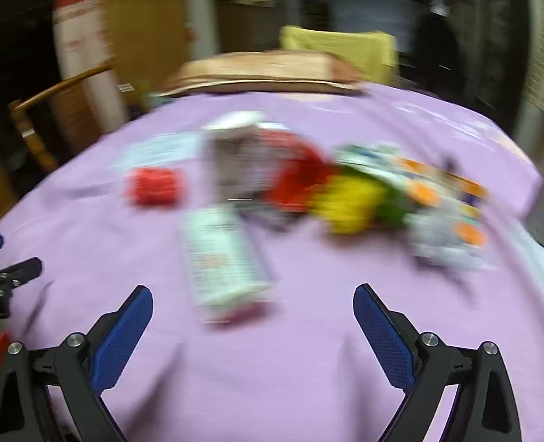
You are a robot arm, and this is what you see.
Report the depth value at the spot at [104, 259]. (in cm) Answer: 20.0 cm
Tell me how far it is between the spot at [104, 259] and the spot at [208, 132]. (in cm) Answer: 15.7 cm
I'm checking: the spot at [265, 305] further than 40 cm from the camera? Answer yes or no. Answer: no
How far is the spot at [168, 74] located from the spot at [265, 305]? (in cm) Answer: 252.7 cm
Camera distance of the spot at [202, 62]? (in cm) Answer: 60.6 cm
How far does the camera sit from the spot at [123, 66]? (in cm) Answer: 147.3 cm
